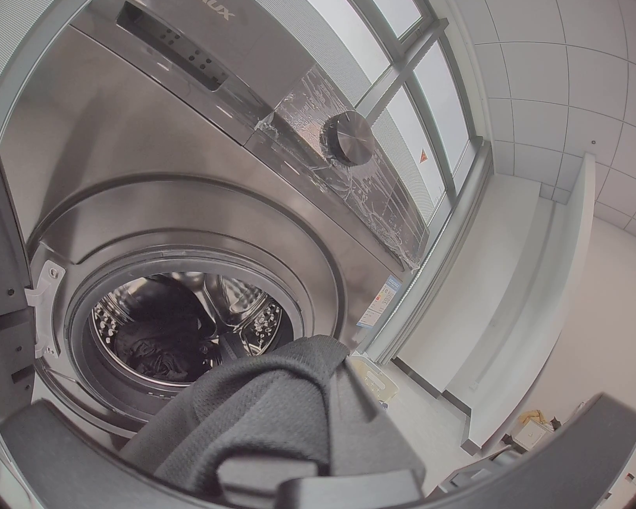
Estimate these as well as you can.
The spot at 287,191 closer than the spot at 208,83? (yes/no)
no
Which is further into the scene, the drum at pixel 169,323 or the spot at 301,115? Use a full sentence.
Ranking the drum at pixel 169,323 and the spot at 301,115 by depth, the farther comes out as the drum at pixel 169,323.
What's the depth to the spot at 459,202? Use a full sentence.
Relative to the camera, the spot at 459,202 sits at a depth of 76.9 inches.
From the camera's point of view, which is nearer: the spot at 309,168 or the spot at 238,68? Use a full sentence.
Out of the spot at 309,168 and the spot at 238,68, closest to the camera is the spot at 238,68.
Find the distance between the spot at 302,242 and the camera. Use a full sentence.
From where the picture was taken, the spot at 302,242 is about 9.3 inches away.
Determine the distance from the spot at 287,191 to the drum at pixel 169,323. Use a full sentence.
Taking depth into account, the spot at 287,191 and the drum at pixel 169,323 are 19.4 inches apart.
